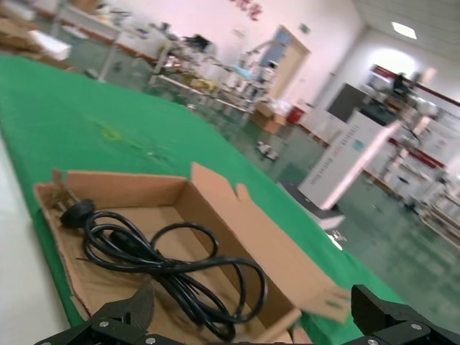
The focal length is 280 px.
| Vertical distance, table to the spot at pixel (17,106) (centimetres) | 0 |
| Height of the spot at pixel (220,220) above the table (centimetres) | 5 |
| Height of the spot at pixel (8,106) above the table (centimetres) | 0 |
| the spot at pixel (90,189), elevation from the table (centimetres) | 4 |
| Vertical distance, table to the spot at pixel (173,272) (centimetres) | 4 |
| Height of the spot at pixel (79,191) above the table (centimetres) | 4 |
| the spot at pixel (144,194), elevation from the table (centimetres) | 3 |
